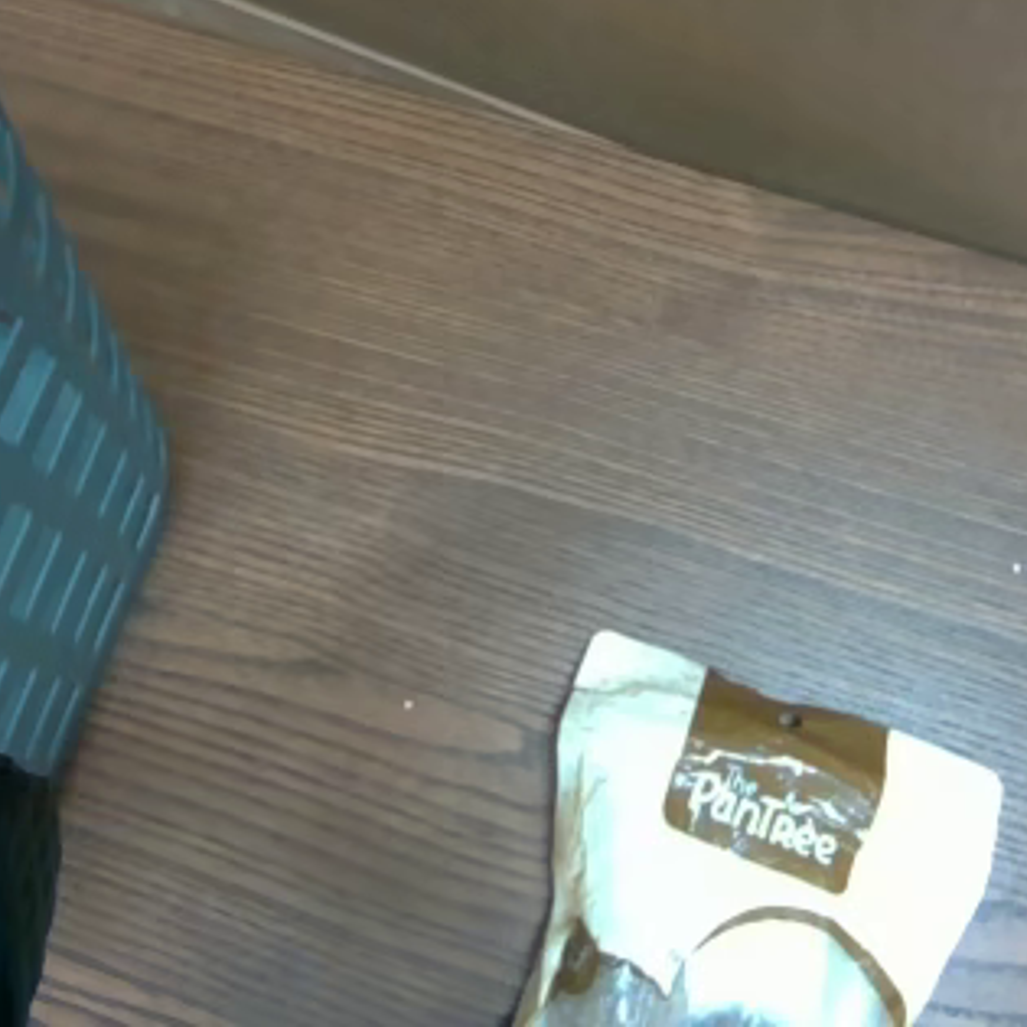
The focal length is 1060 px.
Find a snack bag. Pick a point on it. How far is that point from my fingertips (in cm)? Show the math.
Where the fingertips would meet: at (540, 817), depth ≈ 9.5 cm
Snack bag: at (761, 865), depth ≈ 35.2 cm
Forward = object depth - fingertip depth = 35.2 - 9.5 = 25.7 cm
Right of the fingertips ≈ 7.1 cm
Down from the fingertips ≈ 10.7 cm
Total distance = √(forward² + right² + down²) = √(25.7² + 7.1² + 10.7²) = 28.7 cm
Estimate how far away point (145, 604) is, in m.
0.403
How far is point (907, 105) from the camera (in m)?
0.416
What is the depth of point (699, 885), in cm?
34.8
